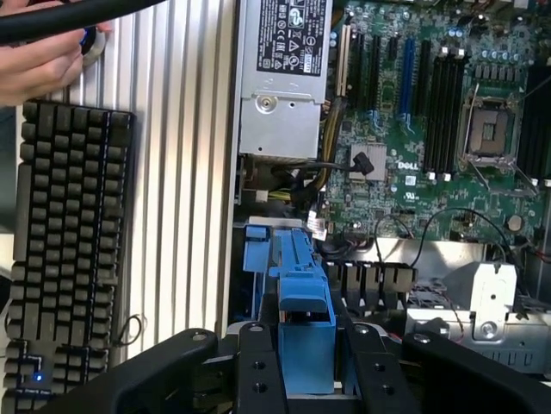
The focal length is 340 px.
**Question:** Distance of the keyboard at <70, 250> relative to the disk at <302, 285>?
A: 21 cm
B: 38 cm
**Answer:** B: 38 cm

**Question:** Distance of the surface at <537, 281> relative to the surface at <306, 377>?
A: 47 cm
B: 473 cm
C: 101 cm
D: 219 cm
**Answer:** A: 47 cm

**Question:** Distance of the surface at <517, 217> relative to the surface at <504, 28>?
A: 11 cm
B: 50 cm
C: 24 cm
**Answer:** C: 24 cm

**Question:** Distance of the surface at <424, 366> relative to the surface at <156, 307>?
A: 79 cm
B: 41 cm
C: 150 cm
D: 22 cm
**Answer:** B: 41 cm

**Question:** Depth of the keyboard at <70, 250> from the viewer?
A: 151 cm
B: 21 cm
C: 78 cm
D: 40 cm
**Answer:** D: 40 cm

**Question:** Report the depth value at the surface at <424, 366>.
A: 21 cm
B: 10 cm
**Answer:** B: 10 cm

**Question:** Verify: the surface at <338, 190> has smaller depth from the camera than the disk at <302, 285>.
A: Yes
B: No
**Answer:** B: No

